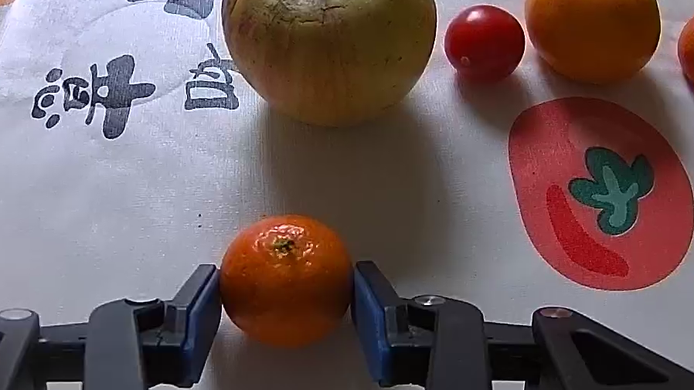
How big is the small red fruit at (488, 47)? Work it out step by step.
Physical size ≈ 3.1 cm
Edges: (461, 11), (509, 74)
Size in pixels = √((509 - 461)² + (74 - 11)²) = 79 px
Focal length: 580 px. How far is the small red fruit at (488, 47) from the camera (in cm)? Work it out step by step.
Depth = focal length × physical size / size in pixels = 580 × 3.1 / 79 = 22.8 cm
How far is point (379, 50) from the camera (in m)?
0.173
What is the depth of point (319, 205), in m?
0.192
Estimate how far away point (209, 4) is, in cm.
26.7
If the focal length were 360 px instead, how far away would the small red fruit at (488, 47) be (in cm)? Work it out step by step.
Depth = focal length × physical size / size in pixels = 360 × 3.1 / 79 = 14.1 cm
